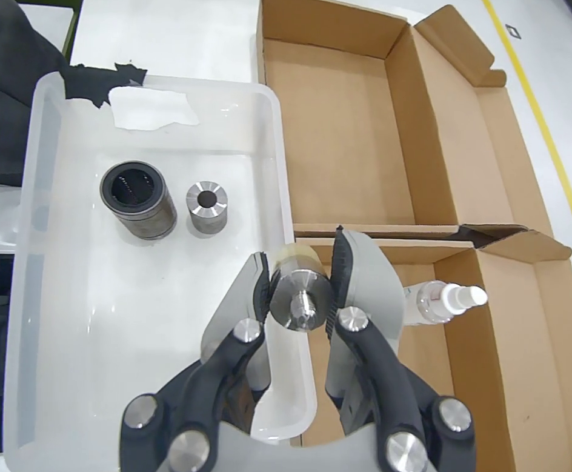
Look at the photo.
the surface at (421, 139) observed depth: 37.6 centimeters
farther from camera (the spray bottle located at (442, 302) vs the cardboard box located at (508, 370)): The cardboard box
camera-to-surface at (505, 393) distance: 26.2 centimeters
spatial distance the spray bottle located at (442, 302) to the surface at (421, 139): 24.2 centimeters
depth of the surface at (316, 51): 43.8 centimeters
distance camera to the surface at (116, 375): 27.1 centimeters
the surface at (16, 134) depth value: 52.7 centimeters
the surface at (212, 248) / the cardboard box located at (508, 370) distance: 35.1 centimeters
